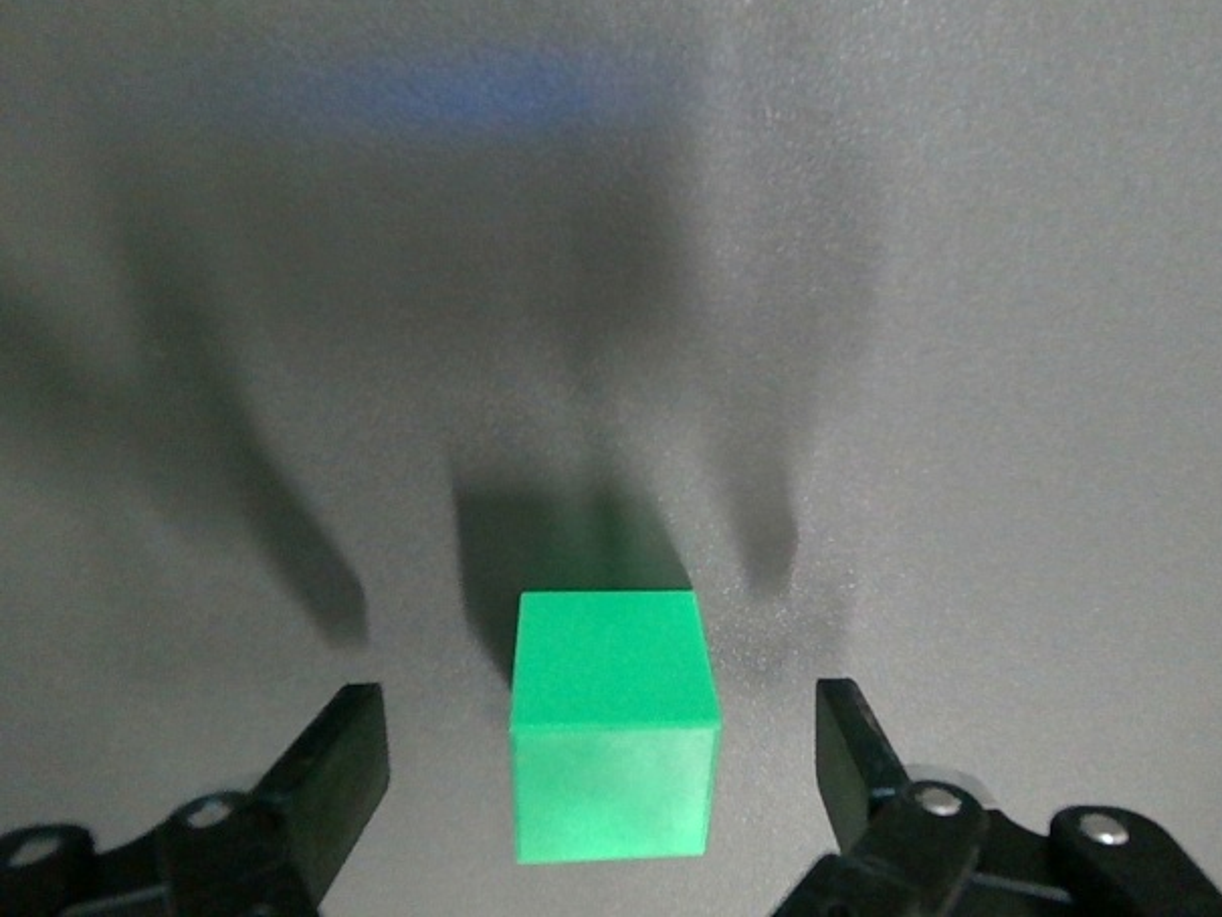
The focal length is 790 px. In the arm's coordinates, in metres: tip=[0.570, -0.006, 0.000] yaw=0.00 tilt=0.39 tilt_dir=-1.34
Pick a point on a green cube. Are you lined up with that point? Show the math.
Green cube: at (613, 722)
Going straight down, the gripper lands at: (603, 736)
Offset right in the image ≈ 0.001 m
Offset up in the image ≈ 0.032 m
Image right, in the arm's axes = (cos(yaw), sin(yaw)) = (cos(0.00), sin(0.00)) = (1.000, 0.000)
Image up, in the arm's axes = (-sin(yaw), cos(yaw)) = (0.000, 1.000)
Move = offset right × image right + offset up × image up = 0.001 × (1.000, 0.000) + 0.032 × (0.000, 1.000) = (0.001, 0.032) m
New position = tip + move = (0.570, -0.006) + (0.001, 0.032) = (0.571, 0.026) m
Length of the move = √(0.001² + 0.032²) = 0.032 m
Lined up (within 0.02 m)? 0.032 ≥ 0.02, so no
